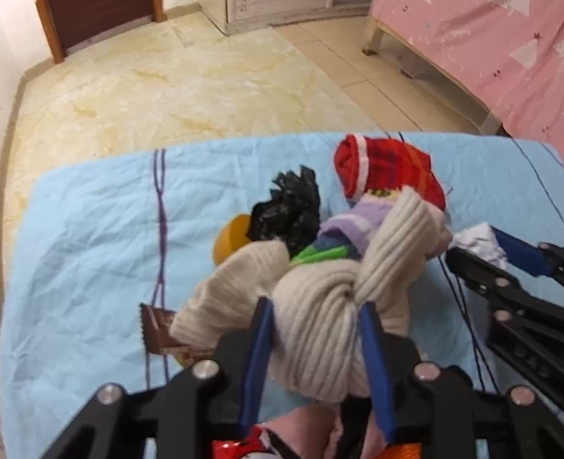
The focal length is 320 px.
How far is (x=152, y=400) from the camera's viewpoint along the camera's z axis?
0.233ft

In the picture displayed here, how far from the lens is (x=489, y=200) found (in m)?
0.245

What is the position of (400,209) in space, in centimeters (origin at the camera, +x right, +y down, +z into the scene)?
(4.7, -0.8, 12.3)

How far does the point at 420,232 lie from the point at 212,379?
9.3 cm

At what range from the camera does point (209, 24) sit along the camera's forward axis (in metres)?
1.873

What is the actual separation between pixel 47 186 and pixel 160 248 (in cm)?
14.5

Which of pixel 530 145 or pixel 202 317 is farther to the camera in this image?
pixel 530 145

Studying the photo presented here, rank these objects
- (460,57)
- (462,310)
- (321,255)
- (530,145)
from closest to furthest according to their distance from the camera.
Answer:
(321,255) → (462,310) → (530,145) → (460,57)

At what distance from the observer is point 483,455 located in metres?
0.140

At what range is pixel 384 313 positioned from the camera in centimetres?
12.7

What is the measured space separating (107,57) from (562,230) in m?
2.358

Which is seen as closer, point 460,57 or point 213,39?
point 460,57

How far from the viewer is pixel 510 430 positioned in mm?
50

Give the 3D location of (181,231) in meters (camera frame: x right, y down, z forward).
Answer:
(-0.071, 0.001, 0.220)

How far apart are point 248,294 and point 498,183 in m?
0.260

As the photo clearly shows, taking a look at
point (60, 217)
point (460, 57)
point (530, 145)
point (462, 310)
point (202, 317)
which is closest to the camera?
point (202, 317)

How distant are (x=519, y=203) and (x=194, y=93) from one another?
60.16 inches

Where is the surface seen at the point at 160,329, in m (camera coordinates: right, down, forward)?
(-0.065, 0.052, 0.157)

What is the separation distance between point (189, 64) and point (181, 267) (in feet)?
5.750

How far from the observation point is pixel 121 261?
20.6 cm

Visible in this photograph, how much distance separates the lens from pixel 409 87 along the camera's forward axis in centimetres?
155.5

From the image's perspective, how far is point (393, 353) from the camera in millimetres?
82

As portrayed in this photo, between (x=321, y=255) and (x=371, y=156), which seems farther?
(x=371, y=156)
